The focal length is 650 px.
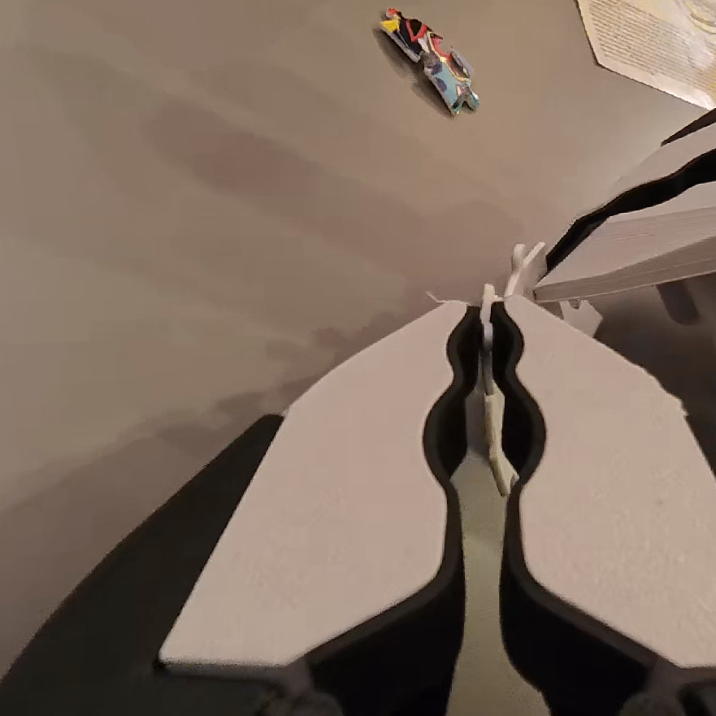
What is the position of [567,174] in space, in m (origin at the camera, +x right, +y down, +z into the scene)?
(0.085, -0.073, 0.248)

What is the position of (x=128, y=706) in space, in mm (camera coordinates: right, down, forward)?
(-20, 32, 65)

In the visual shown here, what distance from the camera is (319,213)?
192 millimetres

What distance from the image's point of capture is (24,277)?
0.154 m

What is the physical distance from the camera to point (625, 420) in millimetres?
87

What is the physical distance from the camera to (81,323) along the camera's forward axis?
0.155m

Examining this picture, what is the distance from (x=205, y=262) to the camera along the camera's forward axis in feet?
0.563

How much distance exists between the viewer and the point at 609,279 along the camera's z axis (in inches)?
6.27

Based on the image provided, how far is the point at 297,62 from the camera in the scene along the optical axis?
0.694ft

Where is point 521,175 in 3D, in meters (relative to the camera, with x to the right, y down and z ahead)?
(0.063, -0.068, 0.236)

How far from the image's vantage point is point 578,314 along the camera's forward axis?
0.703 ft

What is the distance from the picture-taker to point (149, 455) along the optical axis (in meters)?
0.149
